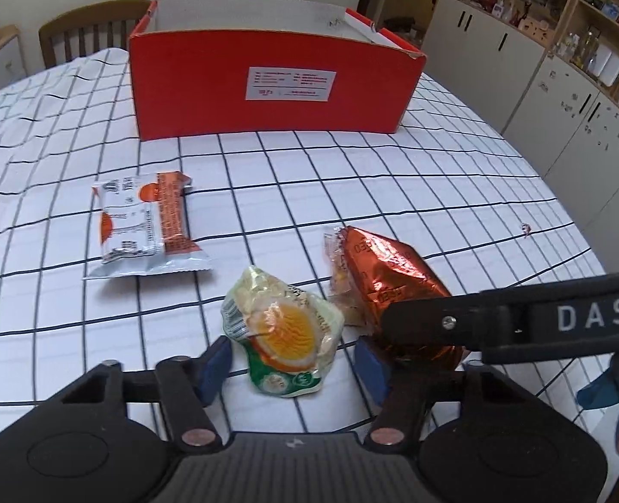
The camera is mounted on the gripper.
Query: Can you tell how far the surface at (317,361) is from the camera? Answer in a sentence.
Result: The surface at (317,361) has a depth from the camera of 15.2 cm.
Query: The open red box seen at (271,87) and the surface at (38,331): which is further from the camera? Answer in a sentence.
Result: Seen from the camera, of the open red box seen at (271,87) and the surface at (38,331) the further one is the open red box seen at (271,87).
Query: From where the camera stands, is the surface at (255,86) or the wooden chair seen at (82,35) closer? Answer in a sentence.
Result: When the surface at (255,86) and the wooden chair seen at (82,35) are compared by distance to the camera, the closer is the surface at (255,86).
